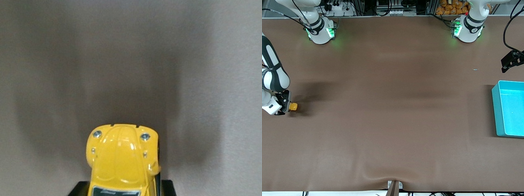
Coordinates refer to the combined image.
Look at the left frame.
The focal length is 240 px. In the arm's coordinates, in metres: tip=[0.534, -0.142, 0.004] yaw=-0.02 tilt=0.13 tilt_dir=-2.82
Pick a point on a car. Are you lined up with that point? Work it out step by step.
Car: pixel (123, 189)
Spot straight below the gripper: (124, 190)
Gap right in the picture ≈ 0.007 m
Gap up in the picture ≈ 0.019 m
Picture right, in the arm's axes = (cos(yaw), sin(yaw)) = (cos(-0.02), sin(-0.02)) = (1.000, -0.020)
Picture up, in the arm's axes = (-sin(yaw), cos(yaw)) = (0.020, 1.000)
Move = gap right × picture right + gap up × picture up = 0.007 × (1.000, -0.020) + 0.019 × (0.020, 1.000) = (0.007, 0.019) m
New position = tip + move = (0.534, -0.142) + (0.007, 0.019) = (0.541, -0.123) m
Distance to move = √(0.007² + 0.019²) = 0.02025 m
Lined up (within 0.02 m)? 0.02025 ≥ 0.02, so no
